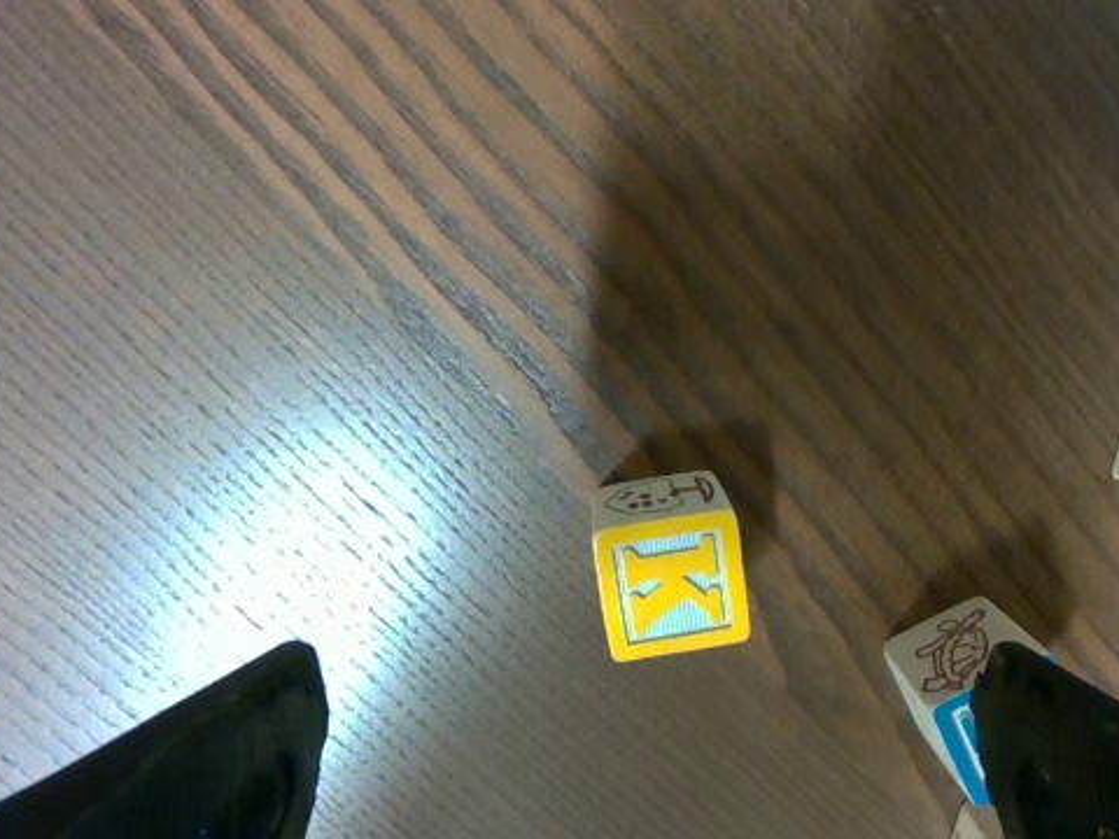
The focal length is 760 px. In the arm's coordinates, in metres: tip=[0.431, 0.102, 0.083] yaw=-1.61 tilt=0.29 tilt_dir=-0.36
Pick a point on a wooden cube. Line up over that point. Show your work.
Wooden cube: pixel (667, 544)
Going straight down, the gripper lands at: (611, 534)
Gap right in the picture: about 0.011 m
Gap up in the picture: about -0.003 m
Picture right, in the arm's axes = (cos(yaw), sin(yaw)) = (cos(-1.61), sin(-1.61)) = (-0.039, -0.999)
Picture up, in the arm's axes = (-sin(yaw), cos(yaw)) = (0.999, -0.039)
Move = gap right * picture right + gap up * picture up = 0.011 * (-0.039, -0.999) + (-0.003) * (0.999, -0.039) = (-0.003, -0.011) m
Goal = tip + move = (0.431, 0.102) + (-0.003, -0.011) = (0.428, 0.091) m
Length of the move = sqrt((-0.003)^2 + (-0.011)^2) = 0.011 m
Lined up already (within 0.02 m)? 0.011 < 0.02, so yes
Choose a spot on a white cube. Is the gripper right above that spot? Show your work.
White cube: pixel (935, 653)
Going straight down, the gripper lands at: (611, 534)
Gap right in the picture: about 0.080 m
Gap up in the picture: about -0.038 m
Picture right, in the arm's axes = (cos(yaw), sin(yaw)) = (cos(-1.61), sin(-1.61)) = (-0.039, -0.999)
Picture up, in the arm's axes = (-sin(yaw), cos(yaw)) = (0.999, -0.039)
Move = gap right * picture right + gap up * picture up = 0.080 * (-0.039, -0.999) + (-0.038) * (0.999, -0.039) = (-0.041, -0.078) m
Goal = tip + move = (0.431, 0.102) + (-0.041, -0.078) = (0.390, 0.024) m
Length of the move = sqrt((-0.041)^2 + (-0.078)^2) = 0.088 m
Lined up (within 0.02 m)? 0.088 >= 0.02, so no
